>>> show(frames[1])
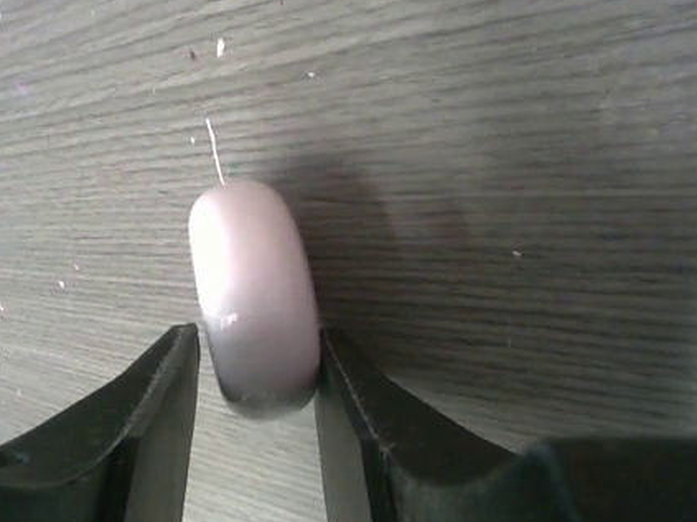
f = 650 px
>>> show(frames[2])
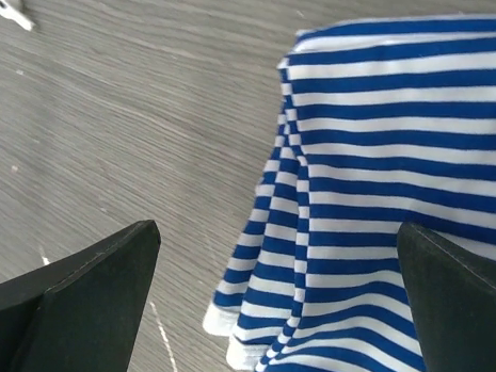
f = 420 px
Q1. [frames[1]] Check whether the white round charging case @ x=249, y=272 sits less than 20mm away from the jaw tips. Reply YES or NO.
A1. NO

